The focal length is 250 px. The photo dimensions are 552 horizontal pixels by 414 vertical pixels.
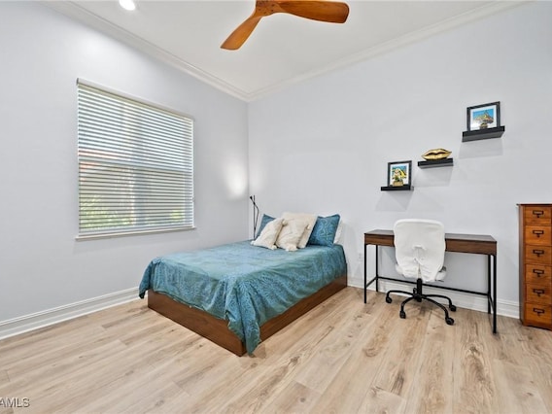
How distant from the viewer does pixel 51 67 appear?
236cm

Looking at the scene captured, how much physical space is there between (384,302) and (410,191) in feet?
4.26

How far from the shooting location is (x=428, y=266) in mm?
2389

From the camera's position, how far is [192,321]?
223 cm

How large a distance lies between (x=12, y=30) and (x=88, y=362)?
280cm

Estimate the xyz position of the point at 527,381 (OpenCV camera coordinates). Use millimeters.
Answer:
(1526, 1061, 1569)

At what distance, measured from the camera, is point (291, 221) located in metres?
3.35

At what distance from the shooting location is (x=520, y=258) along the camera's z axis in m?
2.38

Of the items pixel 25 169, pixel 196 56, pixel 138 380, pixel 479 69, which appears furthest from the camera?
pixel 196 56

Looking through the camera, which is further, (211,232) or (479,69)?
(211,232)

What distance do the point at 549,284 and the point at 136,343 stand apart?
342 centimetres

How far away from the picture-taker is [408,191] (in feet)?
9.84

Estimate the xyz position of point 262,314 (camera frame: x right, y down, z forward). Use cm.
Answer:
(-11, 85, 201)

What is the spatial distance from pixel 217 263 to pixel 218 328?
0.57 meters

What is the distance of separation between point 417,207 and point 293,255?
1.54 meters

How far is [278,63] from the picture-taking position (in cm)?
351

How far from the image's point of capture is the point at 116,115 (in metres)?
2.81

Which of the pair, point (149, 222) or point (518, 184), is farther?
point (149, 222)

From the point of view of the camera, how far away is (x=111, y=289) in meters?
2.76

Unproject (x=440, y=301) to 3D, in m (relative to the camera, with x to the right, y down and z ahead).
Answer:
(1.79, 1.03, 2.80)

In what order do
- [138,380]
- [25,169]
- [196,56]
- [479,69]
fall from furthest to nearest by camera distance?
[196,56]
[479,69]
[25,169]
[138,380]

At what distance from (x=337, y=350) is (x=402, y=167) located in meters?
2.14

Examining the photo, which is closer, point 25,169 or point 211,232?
point 25,169
